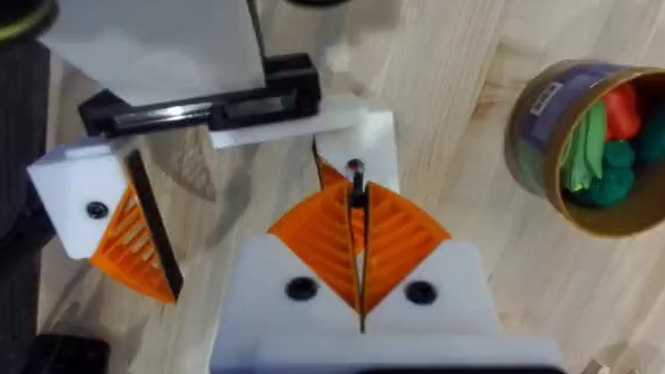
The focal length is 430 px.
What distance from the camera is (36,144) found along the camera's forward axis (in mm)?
1265

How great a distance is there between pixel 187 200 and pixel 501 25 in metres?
0.324

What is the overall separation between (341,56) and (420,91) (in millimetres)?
79

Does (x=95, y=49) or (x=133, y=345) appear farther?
(x=133, y=345)

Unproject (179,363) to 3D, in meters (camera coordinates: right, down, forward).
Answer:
(-0.165, 0.192, 0.478)

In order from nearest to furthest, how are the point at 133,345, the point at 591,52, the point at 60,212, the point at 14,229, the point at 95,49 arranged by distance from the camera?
the point at 95,49
the point at 60,212
the point at 14,229
the point at 591,52
the point at 133,345

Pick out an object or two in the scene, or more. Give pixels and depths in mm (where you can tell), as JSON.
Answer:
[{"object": "thin black screw", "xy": [355, 186]}, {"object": "bucket", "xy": [521, 134], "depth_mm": 380}]

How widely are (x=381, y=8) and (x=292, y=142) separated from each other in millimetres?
138

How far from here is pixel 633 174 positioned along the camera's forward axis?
0.368 metres

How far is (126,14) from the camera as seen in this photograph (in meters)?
0.111

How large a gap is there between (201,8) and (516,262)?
1.470ft

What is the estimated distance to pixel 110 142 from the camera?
20.8 centimetres

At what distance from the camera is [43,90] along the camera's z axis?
121.3 cm

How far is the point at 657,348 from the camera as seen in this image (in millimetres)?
549

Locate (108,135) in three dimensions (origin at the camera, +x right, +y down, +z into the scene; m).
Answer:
(-0.104, -0.024, 0.204)

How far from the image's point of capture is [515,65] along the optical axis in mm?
388

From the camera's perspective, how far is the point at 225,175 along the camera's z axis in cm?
40.2

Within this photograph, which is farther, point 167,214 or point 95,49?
point 167,214
